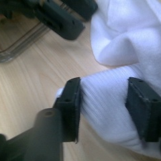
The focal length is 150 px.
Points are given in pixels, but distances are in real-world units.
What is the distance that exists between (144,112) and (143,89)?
1.3 cm

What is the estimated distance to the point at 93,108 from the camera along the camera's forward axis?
3.42 inches

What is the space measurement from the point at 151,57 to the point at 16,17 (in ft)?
0.667

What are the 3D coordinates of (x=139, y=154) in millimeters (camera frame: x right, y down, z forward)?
(36, 44, 85)

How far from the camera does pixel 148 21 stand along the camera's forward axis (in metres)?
0.089

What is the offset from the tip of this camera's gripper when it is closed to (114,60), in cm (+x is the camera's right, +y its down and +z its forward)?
(1.0, -2.2, 0.2)

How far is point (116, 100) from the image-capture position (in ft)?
0.289

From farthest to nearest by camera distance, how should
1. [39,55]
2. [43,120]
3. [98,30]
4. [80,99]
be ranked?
[39,55] → [98,30] → [80,99] → [43,120]

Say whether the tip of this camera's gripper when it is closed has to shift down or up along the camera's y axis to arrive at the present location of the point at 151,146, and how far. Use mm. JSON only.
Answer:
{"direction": "down", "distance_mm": 29}

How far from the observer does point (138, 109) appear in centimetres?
7.3

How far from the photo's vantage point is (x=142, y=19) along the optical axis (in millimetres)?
92

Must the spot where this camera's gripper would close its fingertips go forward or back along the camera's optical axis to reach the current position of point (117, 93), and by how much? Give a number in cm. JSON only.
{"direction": "back", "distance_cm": 2.2}

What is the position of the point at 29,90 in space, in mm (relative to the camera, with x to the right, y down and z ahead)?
(-52, 10, 154)

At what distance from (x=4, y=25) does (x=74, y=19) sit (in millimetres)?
141

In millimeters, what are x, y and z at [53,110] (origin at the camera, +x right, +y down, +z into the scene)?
(-13, 14, 70)

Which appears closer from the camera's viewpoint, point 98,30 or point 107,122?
point 107,122

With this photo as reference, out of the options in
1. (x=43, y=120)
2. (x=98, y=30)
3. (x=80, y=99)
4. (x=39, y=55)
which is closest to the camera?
(x=43, y=120)

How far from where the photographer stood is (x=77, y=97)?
0.078 meters

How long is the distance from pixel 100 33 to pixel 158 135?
101 millimetres

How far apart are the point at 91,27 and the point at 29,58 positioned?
80 mm

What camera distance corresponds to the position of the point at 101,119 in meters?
0.084

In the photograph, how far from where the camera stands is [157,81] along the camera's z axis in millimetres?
82

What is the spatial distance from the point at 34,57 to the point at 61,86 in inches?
2.15

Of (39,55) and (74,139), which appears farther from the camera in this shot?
(39,55)

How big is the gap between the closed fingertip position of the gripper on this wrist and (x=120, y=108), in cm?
2.8

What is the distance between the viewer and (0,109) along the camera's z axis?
6.17 inches

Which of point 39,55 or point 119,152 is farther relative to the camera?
point 39,55
